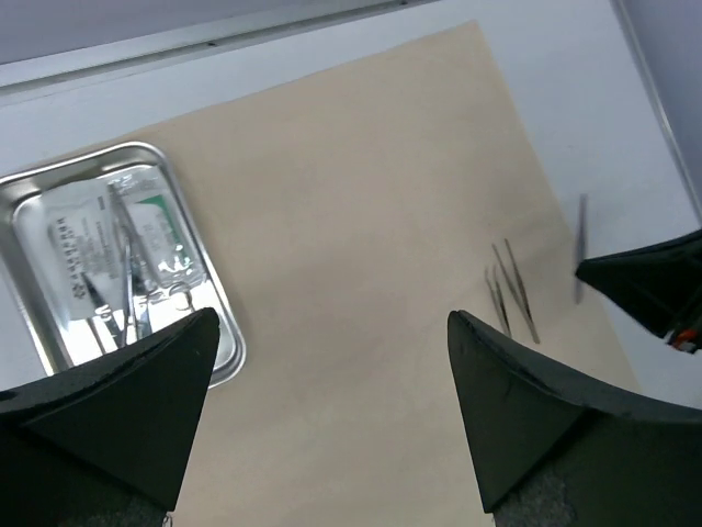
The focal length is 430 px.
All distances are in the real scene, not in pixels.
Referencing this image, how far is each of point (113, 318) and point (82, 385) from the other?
0.377 metres

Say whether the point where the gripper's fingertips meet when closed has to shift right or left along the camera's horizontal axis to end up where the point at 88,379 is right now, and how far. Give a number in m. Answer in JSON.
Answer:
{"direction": "left", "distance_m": 0.047}

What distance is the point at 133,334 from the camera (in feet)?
1.366

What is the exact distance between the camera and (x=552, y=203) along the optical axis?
1.897 ft

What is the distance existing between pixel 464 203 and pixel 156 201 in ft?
1.164

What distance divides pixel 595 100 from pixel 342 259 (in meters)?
0.455

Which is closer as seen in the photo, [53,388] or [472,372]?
[53,388]

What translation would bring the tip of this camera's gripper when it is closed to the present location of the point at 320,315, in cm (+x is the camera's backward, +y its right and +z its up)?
(-32.4, -2.5, -3.5)

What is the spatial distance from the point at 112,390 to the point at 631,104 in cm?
78.0

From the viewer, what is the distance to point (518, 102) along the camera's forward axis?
580 millimetres

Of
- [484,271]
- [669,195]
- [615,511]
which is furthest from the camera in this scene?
[669,195]

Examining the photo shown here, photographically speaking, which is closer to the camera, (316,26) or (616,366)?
(316,26)

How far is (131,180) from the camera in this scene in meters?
0.427

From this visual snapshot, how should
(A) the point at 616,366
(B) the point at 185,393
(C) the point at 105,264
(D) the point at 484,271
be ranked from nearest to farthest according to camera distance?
(B) the point at 185,393 → (C) the point at 105,264 → (D) the point at 484,271 → (A) the point at 616,366

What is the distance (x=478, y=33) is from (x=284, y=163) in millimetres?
328

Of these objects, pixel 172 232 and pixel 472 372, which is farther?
pixel 172 232

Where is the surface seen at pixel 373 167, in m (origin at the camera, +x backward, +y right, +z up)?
(-0.508, 0.029, 0.119)

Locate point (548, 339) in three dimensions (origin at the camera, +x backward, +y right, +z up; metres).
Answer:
(-0.556, 0.260, -0.093)

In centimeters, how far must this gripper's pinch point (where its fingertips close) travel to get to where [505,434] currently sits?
7.0

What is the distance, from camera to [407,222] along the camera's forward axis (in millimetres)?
514

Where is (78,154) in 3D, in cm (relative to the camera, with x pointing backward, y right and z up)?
(-42.1, -26.7, 11.2)

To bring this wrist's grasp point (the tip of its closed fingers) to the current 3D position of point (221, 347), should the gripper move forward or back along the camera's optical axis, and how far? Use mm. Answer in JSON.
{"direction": "forward", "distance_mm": 290}

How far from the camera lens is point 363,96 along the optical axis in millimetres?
514

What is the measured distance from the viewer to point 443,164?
53.6 cm

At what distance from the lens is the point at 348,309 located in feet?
1.584

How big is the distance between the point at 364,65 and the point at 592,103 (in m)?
0.351

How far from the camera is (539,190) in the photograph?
0.574 metres
